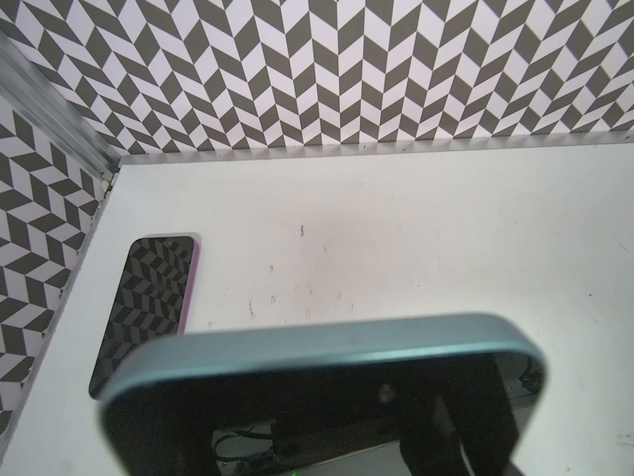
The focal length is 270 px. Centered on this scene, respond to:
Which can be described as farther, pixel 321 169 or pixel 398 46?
pixel 321 169

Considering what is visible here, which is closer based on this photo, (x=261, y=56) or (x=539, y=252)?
(x=539, y=252)

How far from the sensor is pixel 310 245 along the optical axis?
0.288 m

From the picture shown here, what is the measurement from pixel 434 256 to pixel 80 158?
0.449m

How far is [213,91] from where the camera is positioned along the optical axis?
331 millimetres

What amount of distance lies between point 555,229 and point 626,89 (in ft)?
0.604

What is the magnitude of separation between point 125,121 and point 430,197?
39.4 cm

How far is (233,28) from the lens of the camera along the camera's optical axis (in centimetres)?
28.1

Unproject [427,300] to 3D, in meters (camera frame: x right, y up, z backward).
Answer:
(0.107, -0.056, -0.250)

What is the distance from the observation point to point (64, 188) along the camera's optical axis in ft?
1.126

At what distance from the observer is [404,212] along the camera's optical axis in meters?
0.299

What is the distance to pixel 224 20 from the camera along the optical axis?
0.276m

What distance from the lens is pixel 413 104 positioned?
1.087 feet

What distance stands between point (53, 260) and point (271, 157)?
28.4 centimetres

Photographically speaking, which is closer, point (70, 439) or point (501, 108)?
point (70, 439)

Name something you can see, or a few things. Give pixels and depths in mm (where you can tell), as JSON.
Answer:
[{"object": "pink-edged phone", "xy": [149, 304], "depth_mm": 263}, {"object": "teal-edged phone", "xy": [323, 342]}]

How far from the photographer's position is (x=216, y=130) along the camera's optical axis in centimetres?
37.1

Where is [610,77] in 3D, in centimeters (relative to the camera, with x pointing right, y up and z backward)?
(32.3, 16.6, -29.5)
